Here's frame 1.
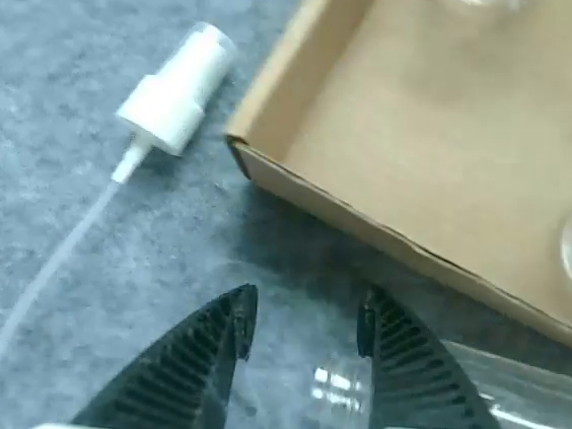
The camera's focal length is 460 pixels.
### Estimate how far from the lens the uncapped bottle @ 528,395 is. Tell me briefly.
The camera is 13.3 cm from the uncapped bottle @ 528,395.

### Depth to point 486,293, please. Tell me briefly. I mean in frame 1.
11.9 cm from the camera.

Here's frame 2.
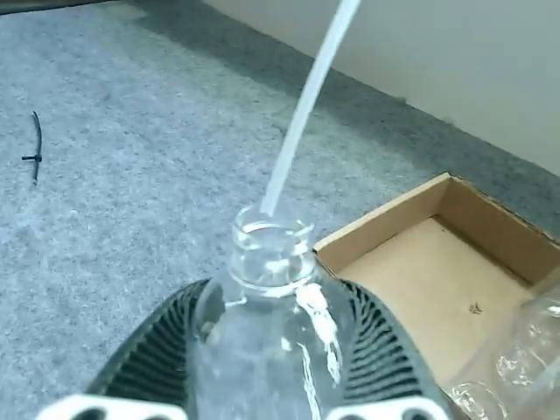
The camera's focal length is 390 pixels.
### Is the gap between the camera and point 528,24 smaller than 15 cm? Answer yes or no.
No

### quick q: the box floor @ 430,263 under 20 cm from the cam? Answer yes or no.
No

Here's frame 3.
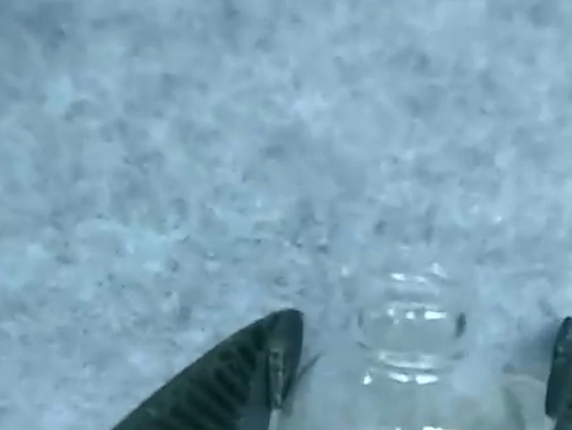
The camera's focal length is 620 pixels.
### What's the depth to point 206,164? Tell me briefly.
Roughly 10.8 cm.

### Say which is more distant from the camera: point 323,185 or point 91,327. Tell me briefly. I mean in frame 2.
It's point 323,185.

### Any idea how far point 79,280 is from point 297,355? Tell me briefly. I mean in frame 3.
roughly 4.1 cm

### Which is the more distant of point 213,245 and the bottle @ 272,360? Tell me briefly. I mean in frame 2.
My answer is point 213,245.

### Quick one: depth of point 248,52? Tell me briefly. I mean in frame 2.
It's about 54.4 cm away.

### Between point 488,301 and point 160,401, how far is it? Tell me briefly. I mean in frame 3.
They're about 6.0 cm apart.

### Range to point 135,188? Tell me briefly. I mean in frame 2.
I'd estimate 31.8 cm.

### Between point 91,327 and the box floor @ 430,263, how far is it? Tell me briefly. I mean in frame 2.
It's about 23.2 cm.

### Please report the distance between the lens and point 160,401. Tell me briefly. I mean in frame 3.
The depth is 9.7 cm.

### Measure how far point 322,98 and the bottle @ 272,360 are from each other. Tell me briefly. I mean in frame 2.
Around 41.1 cm.

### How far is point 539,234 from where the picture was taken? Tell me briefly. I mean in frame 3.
The camera is 10.9 cm from point 539,234.

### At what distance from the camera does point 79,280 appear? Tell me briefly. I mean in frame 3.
I'd say 11.5 cm.

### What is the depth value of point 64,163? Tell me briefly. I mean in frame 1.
It's about 16.2 cm away.

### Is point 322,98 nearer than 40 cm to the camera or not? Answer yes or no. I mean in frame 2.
No

